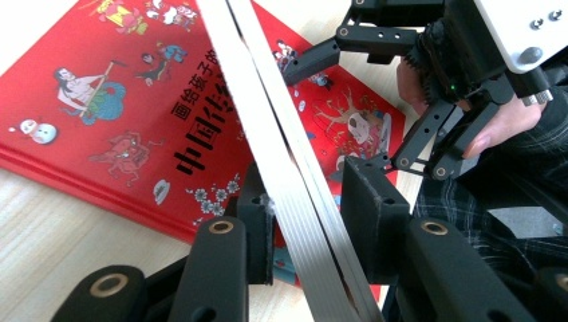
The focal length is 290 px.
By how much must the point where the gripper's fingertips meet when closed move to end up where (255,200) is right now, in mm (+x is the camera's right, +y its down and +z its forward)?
(-17, 3, -36)

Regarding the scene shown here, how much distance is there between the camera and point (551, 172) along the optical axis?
294mm

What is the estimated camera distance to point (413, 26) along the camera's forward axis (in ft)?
0.612

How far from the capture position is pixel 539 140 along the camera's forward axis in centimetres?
26.4

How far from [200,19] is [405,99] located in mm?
163

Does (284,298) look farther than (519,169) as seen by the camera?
No

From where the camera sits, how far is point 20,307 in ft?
0.400

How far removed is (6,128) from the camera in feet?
0.417

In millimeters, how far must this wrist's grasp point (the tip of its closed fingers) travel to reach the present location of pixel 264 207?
41

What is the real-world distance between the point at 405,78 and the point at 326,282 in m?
0.194

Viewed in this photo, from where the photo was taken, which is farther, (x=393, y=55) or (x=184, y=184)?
(x=393, y=55)

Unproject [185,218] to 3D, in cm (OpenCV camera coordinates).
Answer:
(-5.2, 3.0, 15.4)

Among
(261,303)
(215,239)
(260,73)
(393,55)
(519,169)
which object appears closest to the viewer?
(215,239)

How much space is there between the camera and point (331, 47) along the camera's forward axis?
18.8 cm

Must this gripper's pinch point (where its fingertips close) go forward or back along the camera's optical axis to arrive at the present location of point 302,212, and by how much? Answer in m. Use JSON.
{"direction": "back", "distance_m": 0.035}

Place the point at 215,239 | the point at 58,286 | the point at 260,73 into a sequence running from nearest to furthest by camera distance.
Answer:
the point at 215,239 → the point at 260,73 → the point at 58,286

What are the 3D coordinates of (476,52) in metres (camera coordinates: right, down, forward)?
(0.101, -0.057, 0.152)

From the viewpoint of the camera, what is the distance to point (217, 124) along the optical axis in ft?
0.579

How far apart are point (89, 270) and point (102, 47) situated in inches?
4.51

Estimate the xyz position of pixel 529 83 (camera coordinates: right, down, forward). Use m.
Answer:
(0.117, -0.037, 0.137)

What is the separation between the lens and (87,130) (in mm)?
142

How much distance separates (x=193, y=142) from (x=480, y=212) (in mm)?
401

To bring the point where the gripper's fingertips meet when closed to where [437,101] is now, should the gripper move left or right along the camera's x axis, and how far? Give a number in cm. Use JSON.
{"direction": "right", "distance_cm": 8.4}

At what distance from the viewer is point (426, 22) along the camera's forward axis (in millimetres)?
183

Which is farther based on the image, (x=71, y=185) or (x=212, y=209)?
(x=212, y=209)

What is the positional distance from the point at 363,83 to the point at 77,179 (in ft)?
0.717

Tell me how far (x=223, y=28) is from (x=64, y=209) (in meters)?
0.114
